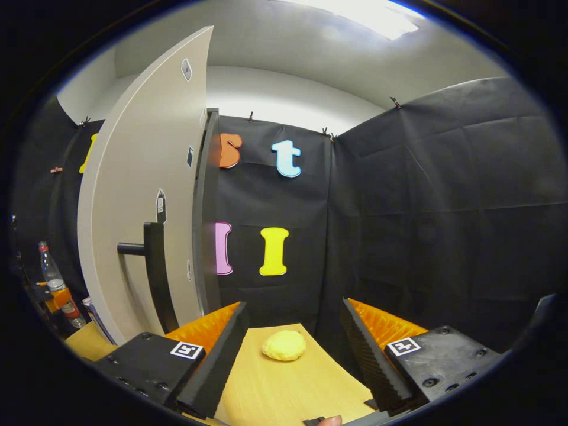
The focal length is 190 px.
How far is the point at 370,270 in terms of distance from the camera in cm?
38.4

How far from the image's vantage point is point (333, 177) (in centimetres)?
54.9

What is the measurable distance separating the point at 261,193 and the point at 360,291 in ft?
1.246

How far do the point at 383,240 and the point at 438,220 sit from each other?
0.441 ft

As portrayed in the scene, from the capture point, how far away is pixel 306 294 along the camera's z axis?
0.497 m

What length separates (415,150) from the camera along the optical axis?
0.302 metres

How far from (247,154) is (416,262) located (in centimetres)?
50.4

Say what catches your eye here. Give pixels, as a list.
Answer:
- cabinet door (143, 195)

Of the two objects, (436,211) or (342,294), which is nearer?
(436,211)

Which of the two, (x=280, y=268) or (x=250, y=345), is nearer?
(x=250, y=345)

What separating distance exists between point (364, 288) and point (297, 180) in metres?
0.371

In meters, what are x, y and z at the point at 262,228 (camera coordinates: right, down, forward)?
(-0.054, 0.044, 0.483)

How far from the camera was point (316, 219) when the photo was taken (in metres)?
0.535

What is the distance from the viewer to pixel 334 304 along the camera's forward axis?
463 mm

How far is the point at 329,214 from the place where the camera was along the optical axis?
544mm

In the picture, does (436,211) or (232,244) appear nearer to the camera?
(436,211)

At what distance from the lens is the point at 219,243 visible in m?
0.441

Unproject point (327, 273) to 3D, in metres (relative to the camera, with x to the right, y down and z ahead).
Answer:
(0.123, 0.194, 0.507)
